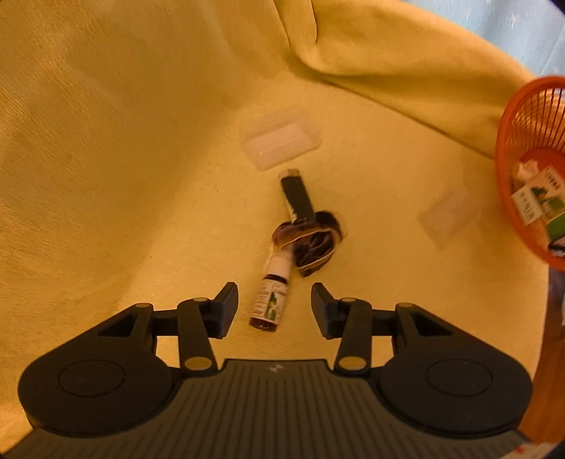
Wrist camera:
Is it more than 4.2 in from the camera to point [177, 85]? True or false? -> True
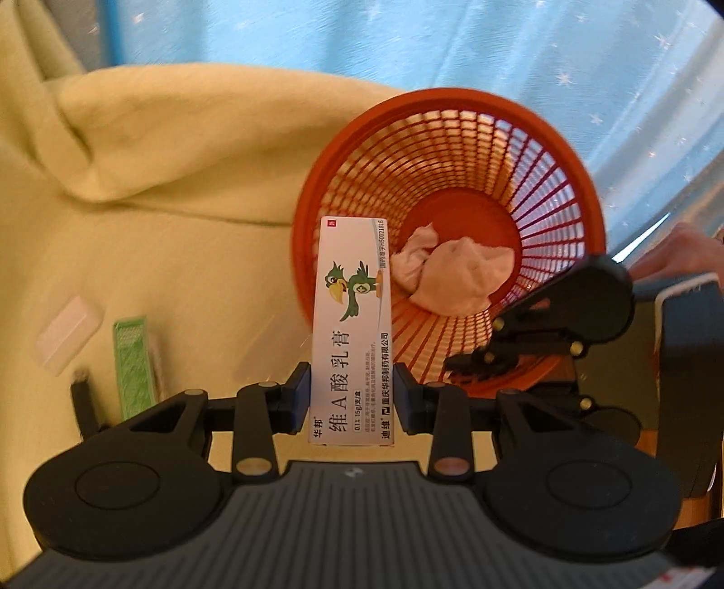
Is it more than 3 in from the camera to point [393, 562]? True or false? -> False
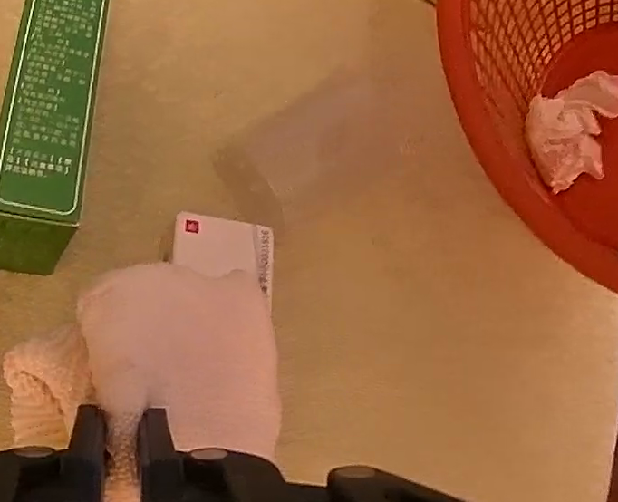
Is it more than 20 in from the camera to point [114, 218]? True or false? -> False
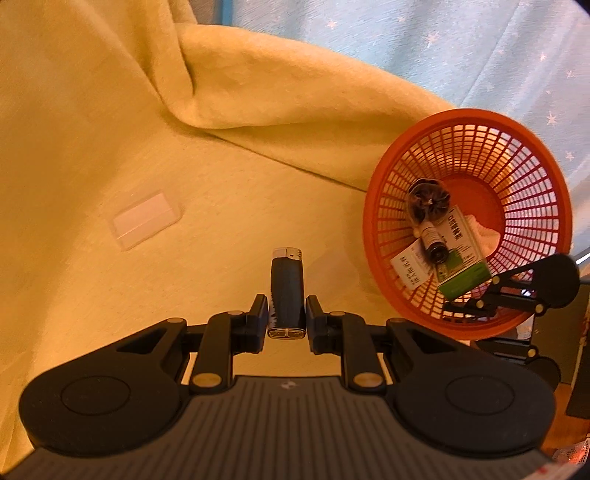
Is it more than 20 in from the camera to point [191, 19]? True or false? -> False
